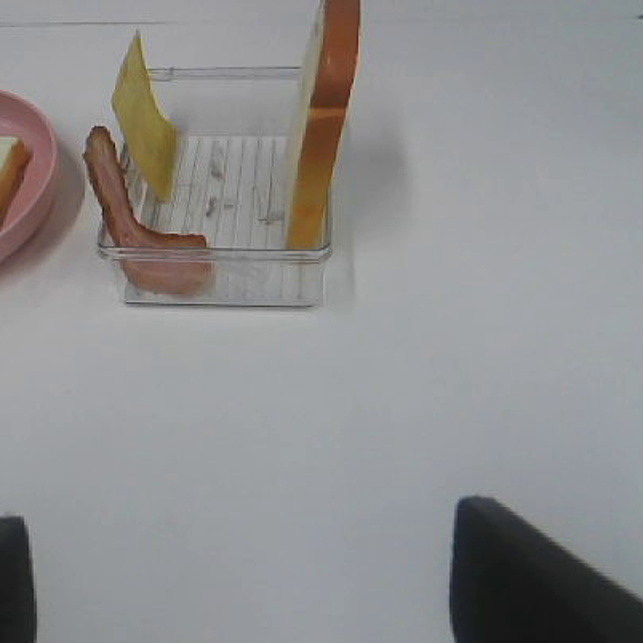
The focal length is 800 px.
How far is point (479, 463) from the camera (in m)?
0.398
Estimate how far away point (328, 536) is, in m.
0.377
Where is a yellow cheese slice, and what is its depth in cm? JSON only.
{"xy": [149, 135], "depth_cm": 53.2}
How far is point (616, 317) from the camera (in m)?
0.455
